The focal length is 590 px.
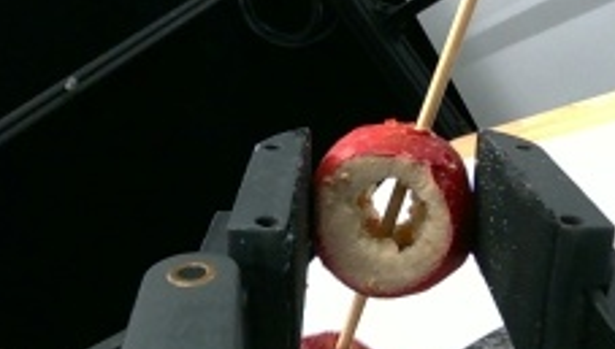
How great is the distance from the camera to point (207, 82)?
4.838 feet

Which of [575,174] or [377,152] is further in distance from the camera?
[575,174]

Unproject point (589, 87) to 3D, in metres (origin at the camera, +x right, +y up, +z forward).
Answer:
(0.769, 0.236, 1.545)

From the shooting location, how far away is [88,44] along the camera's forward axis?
134.1 centimetres

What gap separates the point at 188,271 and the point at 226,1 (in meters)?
1.52

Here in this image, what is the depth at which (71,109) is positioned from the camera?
131.8 centimetres

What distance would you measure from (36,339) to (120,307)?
6.83 inches

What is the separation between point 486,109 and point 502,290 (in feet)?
5.93

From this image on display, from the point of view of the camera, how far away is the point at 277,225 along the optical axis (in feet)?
0.25

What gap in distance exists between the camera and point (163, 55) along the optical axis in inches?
56.12

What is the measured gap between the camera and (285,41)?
1564 millimetres

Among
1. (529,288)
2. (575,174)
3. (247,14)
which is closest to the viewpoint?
(529,288)

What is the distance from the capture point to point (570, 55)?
1529 mm

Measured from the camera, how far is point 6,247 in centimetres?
125.3

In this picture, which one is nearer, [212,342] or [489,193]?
[212,342]

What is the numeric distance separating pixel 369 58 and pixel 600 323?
161.6 centimetres

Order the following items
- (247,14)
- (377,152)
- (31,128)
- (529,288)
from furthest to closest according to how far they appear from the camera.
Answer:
1. (247,14)
2. (31,128)
3. (377,152)
4. (529,288)

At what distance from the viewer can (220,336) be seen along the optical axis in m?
0.06

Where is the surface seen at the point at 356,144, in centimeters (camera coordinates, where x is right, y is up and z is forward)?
(0.9, 0.6, 10.9)

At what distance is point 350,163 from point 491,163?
0.081 feet

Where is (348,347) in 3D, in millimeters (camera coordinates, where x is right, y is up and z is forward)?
(8, -34, 116)

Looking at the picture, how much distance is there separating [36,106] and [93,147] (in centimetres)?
14.5

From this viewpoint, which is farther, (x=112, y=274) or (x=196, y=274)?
(x=112, y=274)
